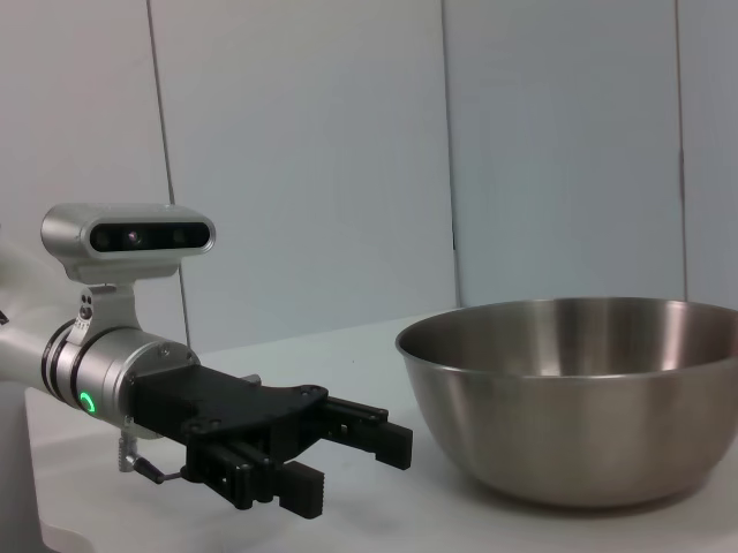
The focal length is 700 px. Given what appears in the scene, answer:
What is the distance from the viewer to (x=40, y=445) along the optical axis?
0.575 metres

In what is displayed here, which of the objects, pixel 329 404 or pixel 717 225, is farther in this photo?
pixel 717 225

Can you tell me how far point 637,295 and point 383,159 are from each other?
38.2 centimetres

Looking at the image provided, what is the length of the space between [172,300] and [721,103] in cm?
62.6

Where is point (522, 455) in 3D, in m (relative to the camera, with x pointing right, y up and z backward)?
(0.077, -0.093, -0.368)

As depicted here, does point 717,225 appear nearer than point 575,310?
No

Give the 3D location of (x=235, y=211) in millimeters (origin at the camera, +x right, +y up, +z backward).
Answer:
(-176, 83, -872)

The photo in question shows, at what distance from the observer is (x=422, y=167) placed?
98.5cm

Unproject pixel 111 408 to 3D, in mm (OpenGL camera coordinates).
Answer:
(-137, -67, -363)

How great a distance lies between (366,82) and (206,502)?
643 mm

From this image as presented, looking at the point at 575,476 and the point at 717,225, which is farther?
the point at 717,225

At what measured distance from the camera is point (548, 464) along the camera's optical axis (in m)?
0.363

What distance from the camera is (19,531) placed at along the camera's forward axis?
31.20 inches

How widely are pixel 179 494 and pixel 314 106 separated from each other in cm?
57.9

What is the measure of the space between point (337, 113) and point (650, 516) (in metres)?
0.671

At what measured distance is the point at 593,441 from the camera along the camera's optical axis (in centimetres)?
35.0

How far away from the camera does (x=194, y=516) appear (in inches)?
16.54

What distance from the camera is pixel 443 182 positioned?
100.3cm

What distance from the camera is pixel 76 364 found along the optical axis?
1.243ft

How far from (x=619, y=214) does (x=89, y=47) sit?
24.08 inches

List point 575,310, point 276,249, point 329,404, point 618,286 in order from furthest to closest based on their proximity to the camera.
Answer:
1. point 276,249
2. point 618,286
3. point 575,310
4. point 329,404

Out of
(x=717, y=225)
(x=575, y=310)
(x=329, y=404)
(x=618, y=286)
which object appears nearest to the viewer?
(x=329, y=404)

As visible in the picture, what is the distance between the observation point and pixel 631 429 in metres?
0.344
